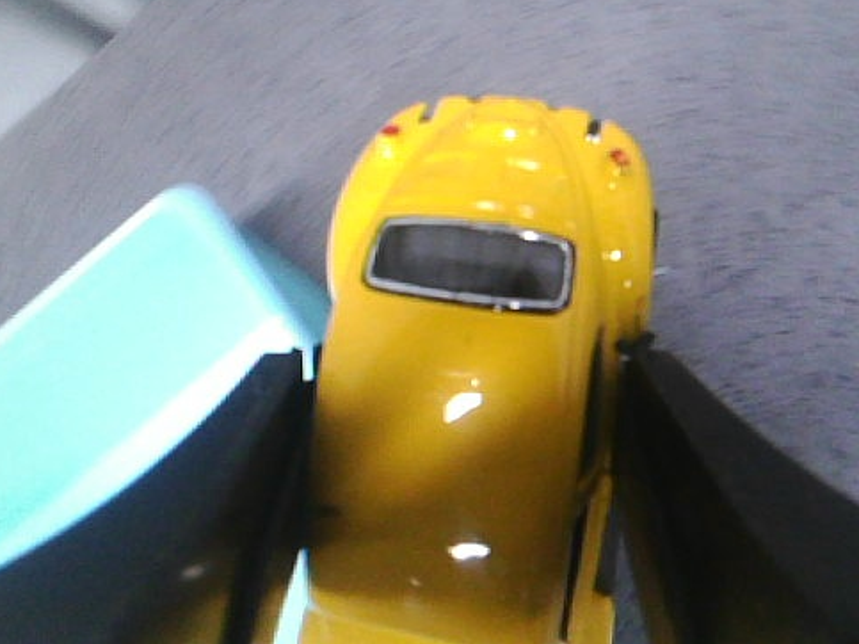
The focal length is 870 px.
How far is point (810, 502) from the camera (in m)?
0.08
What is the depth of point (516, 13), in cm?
39.4
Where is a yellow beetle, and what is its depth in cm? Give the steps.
Location: (491, 248)
Opposite edges: (318, 378), (614, 401)
Size in pixels = sqrt((614 - 318)^2 + (401 - 378)^2) = 297 px
Actual size ≈ 3.8 cm
Depth = focal length * actual size / size in pixels = 870 * 3.8 / 297 = 11.1 cm
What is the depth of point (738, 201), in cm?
33.7
